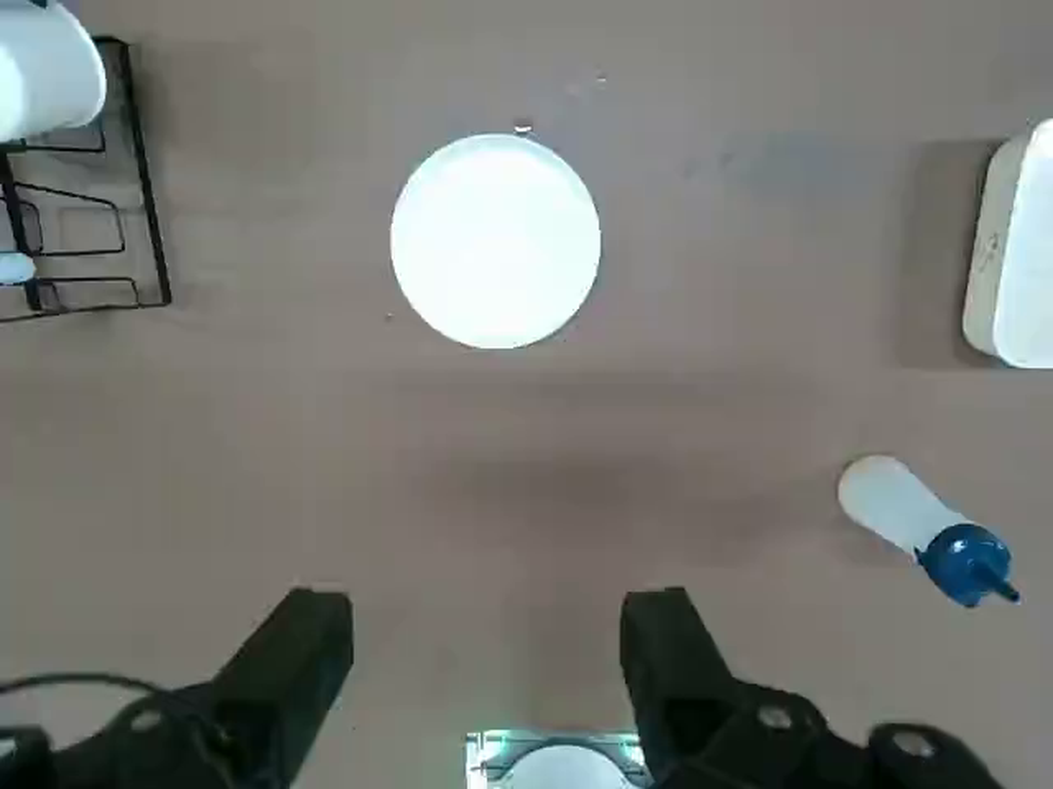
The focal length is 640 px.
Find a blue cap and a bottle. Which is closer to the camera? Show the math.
Blue cap: at (966, 559), depth ≈ 46.2 cm
Bottle: at (882, 497), depth ≈ 56.2 cm
Depths: 46.2 < 56.2
Closer to the camera: blue cap
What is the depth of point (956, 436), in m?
0.608
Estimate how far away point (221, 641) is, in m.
0.688
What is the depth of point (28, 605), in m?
0.685
